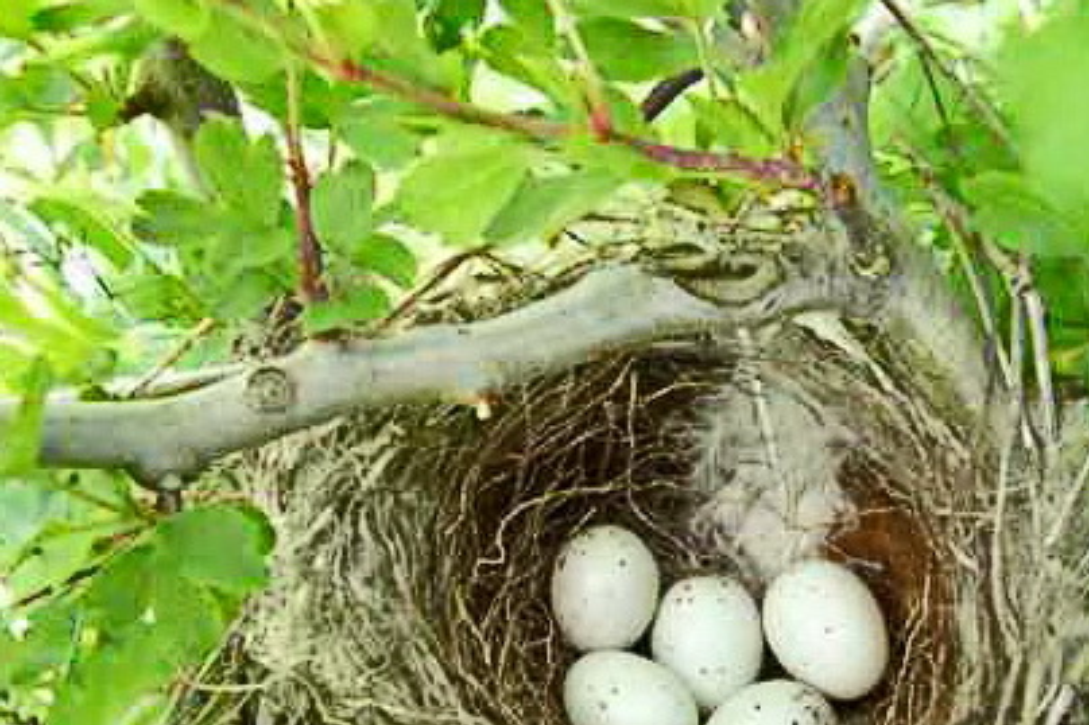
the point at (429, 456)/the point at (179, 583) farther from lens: The point at (429, 456).
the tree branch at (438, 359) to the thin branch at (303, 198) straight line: 1.2 inches.
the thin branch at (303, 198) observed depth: 13.0 inches.
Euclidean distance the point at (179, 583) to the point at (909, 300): 4.1 inches.
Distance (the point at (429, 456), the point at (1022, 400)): 5.0 inches.
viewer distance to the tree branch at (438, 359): 13.8 inches.
